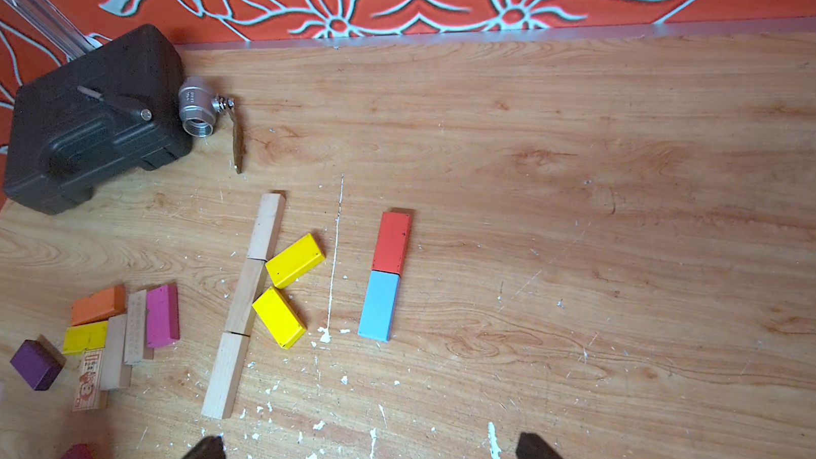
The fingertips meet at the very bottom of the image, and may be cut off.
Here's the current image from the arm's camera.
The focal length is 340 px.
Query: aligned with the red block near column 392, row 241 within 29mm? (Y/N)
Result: N.
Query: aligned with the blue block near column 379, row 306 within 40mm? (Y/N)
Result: N.
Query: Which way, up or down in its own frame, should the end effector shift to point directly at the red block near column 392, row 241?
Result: down
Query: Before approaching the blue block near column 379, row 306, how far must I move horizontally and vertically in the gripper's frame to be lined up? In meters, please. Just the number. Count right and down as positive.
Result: (0.006, 0.097)
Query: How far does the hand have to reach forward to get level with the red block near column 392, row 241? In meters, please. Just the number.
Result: 0.259
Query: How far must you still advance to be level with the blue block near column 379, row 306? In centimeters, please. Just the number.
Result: 21.5
